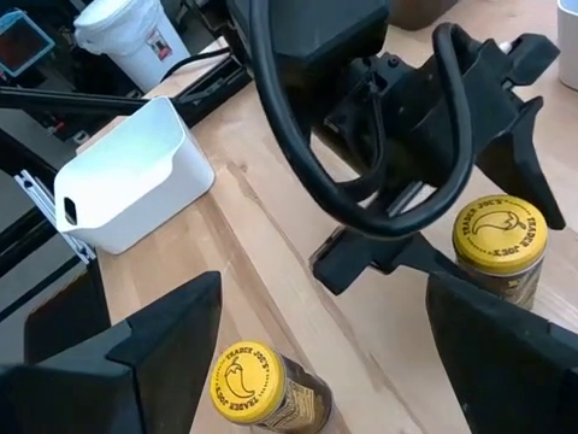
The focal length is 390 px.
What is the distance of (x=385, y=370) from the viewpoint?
31.1cm

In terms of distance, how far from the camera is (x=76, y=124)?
2497 millimetres

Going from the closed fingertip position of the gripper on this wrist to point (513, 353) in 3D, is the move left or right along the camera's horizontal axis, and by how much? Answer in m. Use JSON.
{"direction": "right", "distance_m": 0.032}

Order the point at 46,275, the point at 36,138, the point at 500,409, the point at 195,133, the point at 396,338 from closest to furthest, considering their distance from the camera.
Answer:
the point at 500,409, the point at 396,338, the point at 195,133, the point at 46,275, the point at 36,138

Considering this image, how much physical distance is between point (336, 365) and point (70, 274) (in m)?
2.01

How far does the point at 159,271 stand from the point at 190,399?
416mm

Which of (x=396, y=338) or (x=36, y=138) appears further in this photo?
(x=36, y=138)

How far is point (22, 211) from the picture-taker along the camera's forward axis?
234.8 cm

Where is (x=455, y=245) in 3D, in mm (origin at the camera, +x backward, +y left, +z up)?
(-232, -99, -17)

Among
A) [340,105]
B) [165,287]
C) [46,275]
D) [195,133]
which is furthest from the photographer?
[46,275]

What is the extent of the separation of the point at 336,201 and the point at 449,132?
7.6 cm

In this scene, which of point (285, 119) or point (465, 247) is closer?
point (285, 119)

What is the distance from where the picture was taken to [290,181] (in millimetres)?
462

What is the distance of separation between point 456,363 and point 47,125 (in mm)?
2829

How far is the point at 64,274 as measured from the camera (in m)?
1.97

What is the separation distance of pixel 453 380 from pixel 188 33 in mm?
3102

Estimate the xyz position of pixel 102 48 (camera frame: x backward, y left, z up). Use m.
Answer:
(-2.084, 1.003, 0.906)

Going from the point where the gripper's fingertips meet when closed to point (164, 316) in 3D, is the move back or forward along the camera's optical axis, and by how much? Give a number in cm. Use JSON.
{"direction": "back", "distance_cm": 3.5}

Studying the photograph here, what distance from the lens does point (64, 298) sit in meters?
1.77

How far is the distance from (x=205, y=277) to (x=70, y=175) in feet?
1.73

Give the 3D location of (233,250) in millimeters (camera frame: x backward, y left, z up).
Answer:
(-444, 64, -38)

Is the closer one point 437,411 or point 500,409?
point 500,409

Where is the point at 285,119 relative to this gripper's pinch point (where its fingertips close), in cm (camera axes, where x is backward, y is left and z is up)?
(-0.1, 1.1, 4.6)

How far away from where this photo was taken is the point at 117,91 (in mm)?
2514

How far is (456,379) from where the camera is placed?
91 mm

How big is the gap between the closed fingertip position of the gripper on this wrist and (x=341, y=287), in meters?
0.10

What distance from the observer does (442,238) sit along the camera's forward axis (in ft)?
1.15
